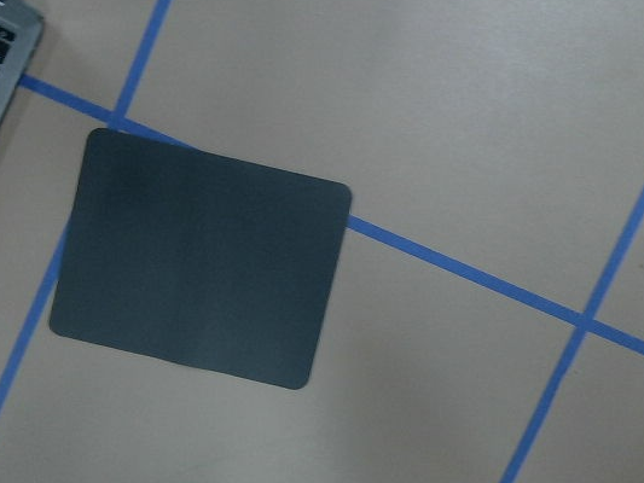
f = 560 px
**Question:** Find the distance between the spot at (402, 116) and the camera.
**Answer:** 42.8 cm

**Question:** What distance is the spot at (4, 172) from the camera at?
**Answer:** 42.9 cm

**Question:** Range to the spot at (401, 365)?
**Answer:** 44.3 cm

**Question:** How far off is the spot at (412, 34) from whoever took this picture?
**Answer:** 42.3 cm

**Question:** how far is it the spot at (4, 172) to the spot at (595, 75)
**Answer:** 46.2 cm

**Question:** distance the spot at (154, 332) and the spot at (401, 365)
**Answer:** 19.7 cm

